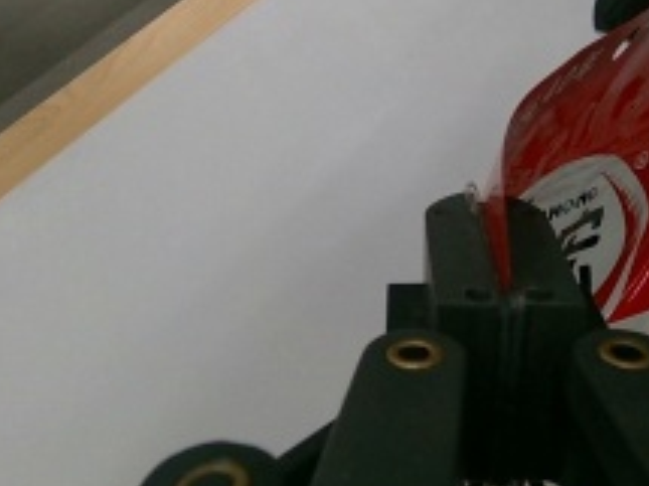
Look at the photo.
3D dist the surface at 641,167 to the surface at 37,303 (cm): 30
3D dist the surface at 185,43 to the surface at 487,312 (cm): 45
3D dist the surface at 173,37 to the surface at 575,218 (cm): 41
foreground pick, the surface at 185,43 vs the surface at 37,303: surface at 37,303
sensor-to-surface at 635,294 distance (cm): 16
